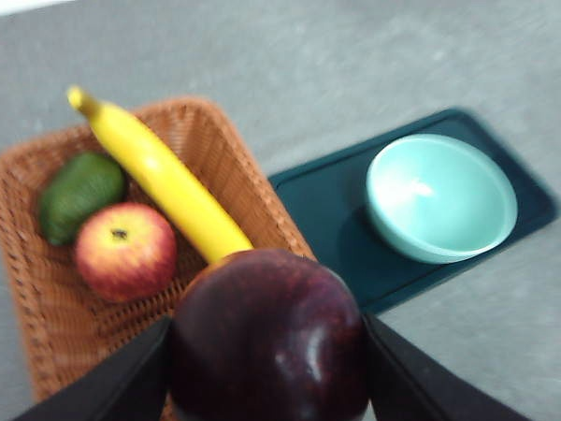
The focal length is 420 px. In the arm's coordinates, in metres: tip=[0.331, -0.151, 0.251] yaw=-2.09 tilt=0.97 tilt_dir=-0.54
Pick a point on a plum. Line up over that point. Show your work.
Plum: pixel (269, 350)
Going straight down, the gripper lands at: (272, 327)
Offset right in the picture ≈ -0.001 m
Offset up in the picture ≈ -0.016 m
Picture right, in the arm's axes = (cos(yaw), sin(yaw)) = (cos(-2.09), sin(-2.09)) = (-0.496, -0.868)
Picture up, in the arm's axes = (-sin(yaw), cos(yaw)) = (0.868, -0.496)
Move = offset right · picture right + offset up · picture up = -0.001 · (-0.496, -0.868) + (-0.016) · (0.868, -0.496) = (-0.013, 0.009) m
Target = tip + move = (0.331, -0.151) + (-0.013, 0.009) = (0.318, -0.142) m
Length of the move = √((-0.013)² + 0.009²) = 0.016 m
Lined up already (within 0.02 m)? 0.016 < 0.02, so yes
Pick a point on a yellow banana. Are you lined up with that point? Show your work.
Yellow banana: pixel (160, 175)
Going straight down, the gripper lands at: (272, 327)
Offset right in the picture ≈ -0.082 m
Offset up in the picture ≈ 0.179 m
Picture right, in the arm's axes = (cos(yaw), sin(yaw)) = (cos(-2.09), sin(-2.09)) = (-0.496, -0.868)
Picture up, in the arm's axes = (-sin(yaw), cos(yaw)) = (0.868, -0.496)
Move = offset right · picture right + offset up · picture up = -0.082 · (-0.496, -0.868) + 0.179 · (0.868, -0.496) = (0.196, -0.018) m
Target = tip + move = (0.331, -0.151) + (0.196, -0.018) = (0.527, -0.169) m
Length of the move = √(0.196² + (-0.018)²) = 0.197 m
Lined up (within 0.02 m)? 0.197 ≥ 0.02, so no
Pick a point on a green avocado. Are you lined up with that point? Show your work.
Green avocado: pixel (80, 191)
Going straight down, the gripper lands at: (272, 327)
Offset right in the picture ≈ -0.140 m
Offset up in the picture ≈ 0.162 m
Picture right, in the arm's axes = (cos(yaw), sin(yaw)) = (cos(-2.09), sin(-2.09)) = (-0.496, -0.868)
Picture up, in the arm's axes = (-sin(yaw), cos(yaw)) = (0.868, -0.496)
Move = offset right · picture right + offset up · picture up = -0.140 · (-0.496, -0.868) + 0.162 · (0.868, -0.496) = (0.210, 0.041) m
Target = tip + move = (0.331, -0.151) + (0.210, 0.041) = (0.541, -0.110) m
Length of the move = √(0.210² + 0.041²) = 0.214 m
Lined up (within 0.02 m)? 0.214 ≥ 0.02, so no
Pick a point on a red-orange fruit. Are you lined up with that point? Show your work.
Red-orange fruit: pixel (124, 251)
Going straight down, the gripper lands at: (272, 327)
Offset right in the picture ≈ -0.095 m
Offset up in the picture ≈ 0.105 m
Picture right, in the arm's axes = (cos(yaw), sin(yaw)) = (cos(-2.09), sin(-2.09)) = (-0.496, -0.868)
Picture up, in the arm's axes = (-sin(yaw), cos(yaw)) = (0.868, -0.496)
Move = offset right · picture right + offset up · picture up = -0.095 · (-0.496, -0.868) + 0.105 · (0.868, -0.496) = (0.138, 0.030) m
Target = tip + move = (0.331, -0.151) + (0.138, 0.030) = (0.469, -0.121) m
Length of the move = √(0.138² + 0.030²) = 0.141 m
Lined up (within 0.02 m)? 0.141 ≥ 0.02, so no
